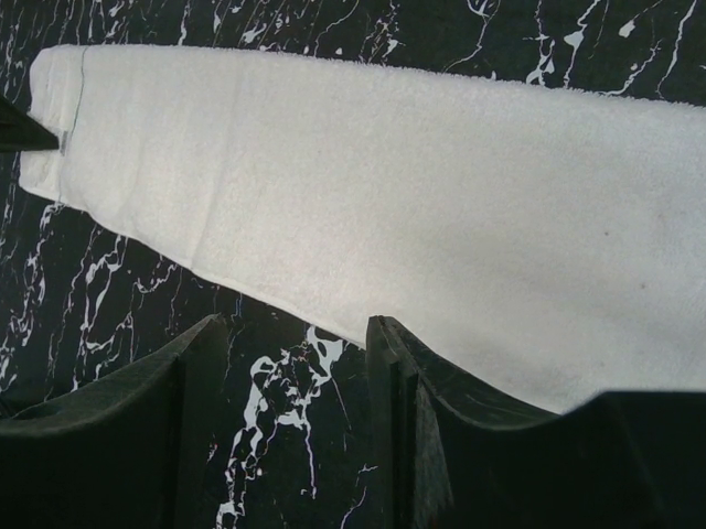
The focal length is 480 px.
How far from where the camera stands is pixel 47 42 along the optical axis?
0.492 meters

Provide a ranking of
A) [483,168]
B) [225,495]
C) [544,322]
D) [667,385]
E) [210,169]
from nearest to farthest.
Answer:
[667,385] → [544,322] → [483,168] → [225,495] → [210,169]

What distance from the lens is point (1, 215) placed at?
0.518 metres

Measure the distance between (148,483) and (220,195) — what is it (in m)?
0.284

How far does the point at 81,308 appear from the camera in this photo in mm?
422

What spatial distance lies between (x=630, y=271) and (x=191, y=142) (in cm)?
29.7

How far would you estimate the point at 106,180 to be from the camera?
406 millimetres

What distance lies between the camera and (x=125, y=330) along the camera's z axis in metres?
0.386

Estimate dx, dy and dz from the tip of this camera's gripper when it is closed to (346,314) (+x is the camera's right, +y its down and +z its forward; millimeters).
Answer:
(14, 11, 133)

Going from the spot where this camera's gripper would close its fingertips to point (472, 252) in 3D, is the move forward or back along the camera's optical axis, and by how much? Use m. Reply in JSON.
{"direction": "forward", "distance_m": 0.100}

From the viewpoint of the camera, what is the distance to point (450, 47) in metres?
0.264

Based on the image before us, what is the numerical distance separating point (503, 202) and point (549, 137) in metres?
0.036

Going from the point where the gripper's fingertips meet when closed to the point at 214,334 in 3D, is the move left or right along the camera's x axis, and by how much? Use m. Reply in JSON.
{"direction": "left", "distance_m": 0.021}

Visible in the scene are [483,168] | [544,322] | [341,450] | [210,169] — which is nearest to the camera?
[544,322]

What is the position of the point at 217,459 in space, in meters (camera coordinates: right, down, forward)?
(-0.094, 0.135, 0.323)

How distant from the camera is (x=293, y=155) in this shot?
30.9 cm

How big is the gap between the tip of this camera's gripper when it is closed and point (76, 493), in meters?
0.095

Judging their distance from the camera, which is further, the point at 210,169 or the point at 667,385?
the point at 210,169

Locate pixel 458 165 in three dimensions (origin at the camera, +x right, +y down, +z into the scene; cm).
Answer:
(5.5, -5.2, 25.5)

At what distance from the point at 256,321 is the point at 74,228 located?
24.6cm

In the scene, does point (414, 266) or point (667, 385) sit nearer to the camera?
point (667, 385)

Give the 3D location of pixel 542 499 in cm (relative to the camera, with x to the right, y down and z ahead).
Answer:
(1.9, 2.4, 4.9)

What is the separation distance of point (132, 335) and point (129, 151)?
0.154 meters

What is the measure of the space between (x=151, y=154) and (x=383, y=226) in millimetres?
215

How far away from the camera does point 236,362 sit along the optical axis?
32.2 cm

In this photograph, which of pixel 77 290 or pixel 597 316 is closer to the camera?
pixel 597 316

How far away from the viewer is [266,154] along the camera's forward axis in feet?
1.052
